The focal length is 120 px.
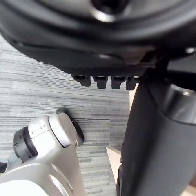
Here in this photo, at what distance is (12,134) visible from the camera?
1.727 feet

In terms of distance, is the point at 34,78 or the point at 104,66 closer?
the point at 104,66

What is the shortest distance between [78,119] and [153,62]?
21.87 inches

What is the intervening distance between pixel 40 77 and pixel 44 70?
0.035m

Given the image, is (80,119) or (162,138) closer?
(162,138)

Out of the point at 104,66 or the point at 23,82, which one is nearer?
the point at 104,66

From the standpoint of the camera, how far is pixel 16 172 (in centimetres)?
12.7

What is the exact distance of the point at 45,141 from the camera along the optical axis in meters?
0.246

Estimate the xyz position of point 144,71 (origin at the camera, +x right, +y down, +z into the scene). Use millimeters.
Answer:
(24, -14, 61)

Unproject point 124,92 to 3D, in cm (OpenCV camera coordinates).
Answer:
(14.7, -3.0, 65.6)

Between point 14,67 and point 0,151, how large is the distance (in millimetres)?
344

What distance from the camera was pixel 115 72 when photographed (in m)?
0.070

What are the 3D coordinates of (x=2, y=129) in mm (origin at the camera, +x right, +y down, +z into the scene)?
(-376, 127, 520)

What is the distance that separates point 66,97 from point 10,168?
1.269 feet

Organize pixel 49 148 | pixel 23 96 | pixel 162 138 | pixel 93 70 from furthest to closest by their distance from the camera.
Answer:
pixel 23 96, pixel 49 148, pixel 93 70, pixel 162 138

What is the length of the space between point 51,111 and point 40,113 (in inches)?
1.84

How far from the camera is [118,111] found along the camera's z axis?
24.85 inches

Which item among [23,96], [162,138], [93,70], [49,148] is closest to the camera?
[162,138]

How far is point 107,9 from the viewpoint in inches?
1.48

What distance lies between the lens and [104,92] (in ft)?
2.067

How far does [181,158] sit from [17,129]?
61.7 cm

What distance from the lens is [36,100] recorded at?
0.561 m

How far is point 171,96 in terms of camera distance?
0.132 feet
